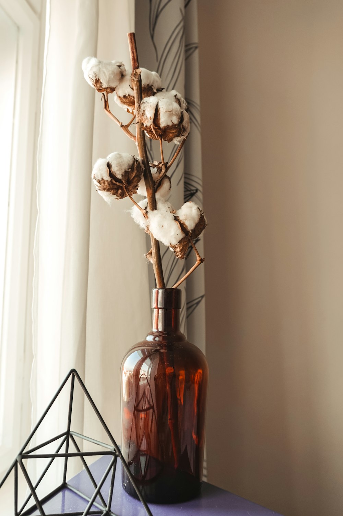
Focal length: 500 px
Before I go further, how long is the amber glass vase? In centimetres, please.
roughly 24.9 centimetres
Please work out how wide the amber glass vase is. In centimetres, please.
roughly 9.5 centimetres
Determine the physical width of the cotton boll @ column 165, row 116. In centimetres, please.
roughly 5.8 centimetres
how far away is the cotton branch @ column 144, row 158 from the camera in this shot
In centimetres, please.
roughly 62.0 centimetres
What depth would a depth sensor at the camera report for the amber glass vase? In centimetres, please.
roughly 57.7 centimetres
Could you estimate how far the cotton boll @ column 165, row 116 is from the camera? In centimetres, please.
roughly 55.9 centimetres
